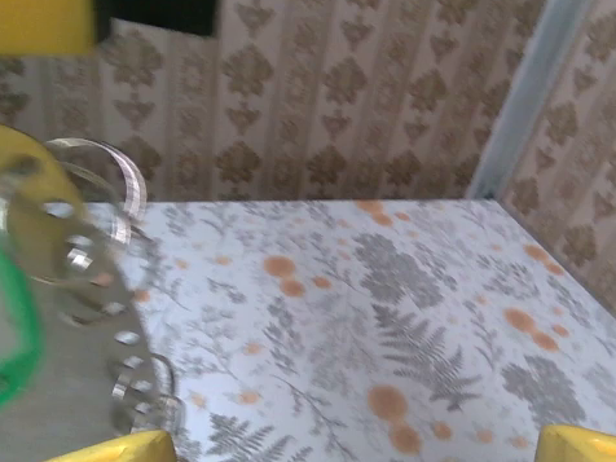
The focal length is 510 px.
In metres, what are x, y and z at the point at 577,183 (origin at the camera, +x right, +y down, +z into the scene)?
(0.419, -0.075, 0.754)

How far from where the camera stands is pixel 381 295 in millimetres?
602

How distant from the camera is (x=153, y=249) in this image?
59.9 centimetres

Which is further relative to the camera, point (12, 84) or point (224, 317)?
point (12, 84)

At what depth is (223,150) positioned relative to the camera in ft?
2.452

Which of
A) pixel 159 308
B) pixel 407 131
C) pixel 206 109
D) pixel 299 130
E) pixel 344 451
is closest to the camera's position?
pixel 344 451

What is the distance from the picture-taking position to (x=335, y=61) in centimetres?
71.8

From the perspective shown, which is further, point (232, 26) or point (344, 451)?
point (232, 26)

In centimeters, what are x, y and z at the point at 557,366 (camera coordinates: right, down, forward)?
(28.6, 15.6, 54.9)

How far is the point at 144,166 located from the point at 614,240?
2.222ft

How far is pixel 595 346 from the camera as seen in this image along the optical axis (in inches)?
23.26

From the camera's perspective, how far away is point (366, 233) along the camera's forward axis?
0.708 metres

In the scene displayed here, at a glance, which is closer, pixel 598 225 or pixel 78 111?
pixel 78 111

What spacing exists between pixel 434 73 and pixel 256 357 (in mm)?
520

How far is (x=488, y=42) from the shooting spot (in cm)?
76.5

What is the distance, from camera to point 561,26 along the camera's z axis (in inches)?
29.75

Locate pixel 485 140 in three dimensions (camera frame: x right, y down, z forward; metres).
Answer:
(0.315, -0.160, 0.878)

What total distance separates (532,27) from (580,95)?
0.425 feet

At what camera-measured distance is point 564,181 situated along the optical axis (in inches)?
30.66

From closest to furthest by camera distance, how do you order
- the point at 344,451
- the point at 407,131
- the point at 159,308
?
the point at 344,451 < the point at 159,308 < the point at 407,131

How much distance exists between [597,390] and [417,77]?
0.500 meters

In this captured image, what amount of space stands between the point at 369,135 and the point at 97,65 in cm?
39.0

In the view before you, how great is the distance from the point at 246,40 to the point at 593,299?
0.586 m
